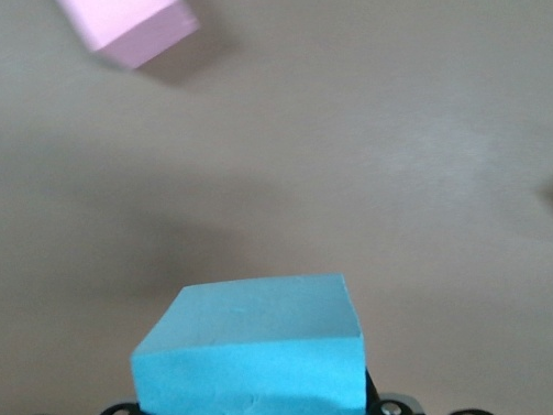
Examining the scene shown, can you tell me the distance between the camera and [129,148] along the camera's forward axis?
1.094ft

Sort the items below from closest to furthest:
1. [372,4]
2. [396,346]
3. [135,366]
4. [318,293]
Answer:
[135,366], [318,293], [372,4], [396,346]

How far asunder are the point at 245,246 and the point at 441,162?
0.17m

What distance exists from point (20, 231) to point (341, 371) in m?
0.32

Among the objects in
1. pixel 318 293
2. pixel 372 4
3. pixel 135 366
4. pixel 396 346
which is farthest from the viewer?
pixel 396 346

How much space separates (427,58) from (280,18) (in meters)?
0.11

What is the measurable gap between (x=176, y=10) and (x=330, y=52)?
11.4 cm

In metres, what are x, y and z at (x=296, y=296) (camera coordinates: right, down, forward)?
(0.007, 0.031, 0.149)

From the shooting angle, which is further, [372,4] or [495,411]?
[495,411]

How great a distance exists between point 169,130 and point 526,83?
0.27 metres

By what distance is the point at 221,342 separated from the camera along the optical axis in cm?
11.1

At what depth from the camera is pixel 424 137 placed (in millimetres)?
321

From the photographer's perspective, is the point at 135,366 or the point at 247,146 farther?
the point at 247,146

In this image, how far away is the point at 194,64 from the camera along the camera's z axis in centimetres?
32.5

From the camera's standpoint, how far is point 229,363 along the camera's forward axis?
0.359ft

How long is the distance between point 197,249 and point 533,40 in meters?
0.30

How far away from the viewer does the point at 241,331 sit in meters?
0.12

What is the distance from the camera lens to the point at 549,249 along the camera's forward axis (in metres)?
0.33

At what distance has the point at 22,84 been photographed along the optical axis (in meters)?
0.33

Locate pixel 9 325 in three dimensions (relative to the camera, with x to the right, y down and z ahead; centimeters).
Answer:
(-21.6, 9.5, 35.0)

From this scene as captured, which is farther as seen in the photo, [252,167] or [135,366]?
[252,167]

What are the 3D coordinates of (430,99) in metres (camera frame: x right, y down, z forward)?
(0.117, -0.082, 0.318)

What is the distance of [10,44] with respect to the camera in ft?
1.08
